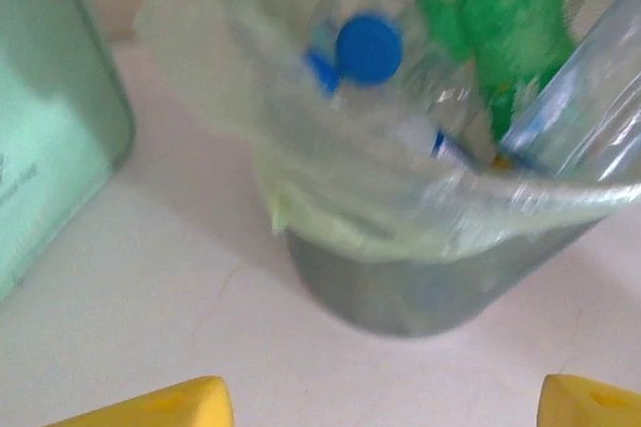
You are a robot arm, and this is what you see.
Is the blue cap at (368, 45) small enough across to fit a 50 mm opening?
yes
What is the Euclidean distance between the plastic bottle at (637, 65) and the blue cap at (368, 45), in millimetres? Reply in plain English.
~126 mm
Find the distance between the plastic bottle at (637, 65) and the camera. (Unit: millimetres) Reply in plain English.
Around 235 mm.
